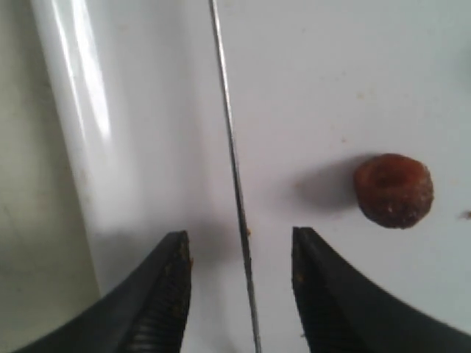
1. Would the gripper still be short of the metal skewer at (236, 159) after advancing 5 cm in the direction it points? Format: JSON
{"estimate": false}
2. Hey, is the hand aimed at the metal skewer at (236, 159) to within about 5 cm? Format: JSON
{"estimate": true}
